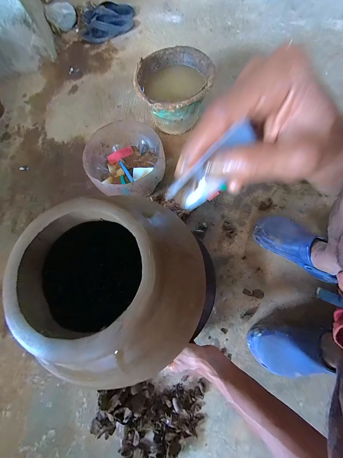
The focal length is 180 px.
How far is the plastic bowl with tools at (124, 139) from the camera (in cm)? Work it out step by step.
Endpoints: (82, 158), (165, 158)
True span ≈ 27.9 cm
Apparent span = 165 - 82 = 83 px
Distance from the camera = focal length * true span / apparent span = 180 * 27.9 / 83 = 60.5 cm
